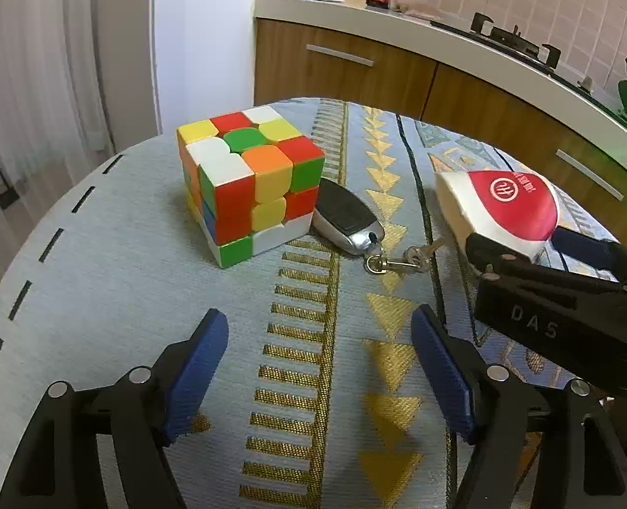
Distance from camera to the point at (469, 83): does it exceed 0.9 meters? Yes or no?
no

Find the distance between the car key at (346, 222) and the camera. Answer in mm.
Depth: 170 millimeters.

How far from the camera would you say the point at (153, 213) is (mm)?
It's about 169 millimeters away.

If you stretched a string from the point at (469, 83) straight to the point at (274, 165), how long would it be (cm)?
Roughly 42.0 centimeters in a straight line.

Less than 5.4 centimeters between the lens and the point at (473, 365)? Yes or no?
no

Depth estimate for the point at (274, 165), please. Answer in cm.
Approximately 12.7 centimeters.

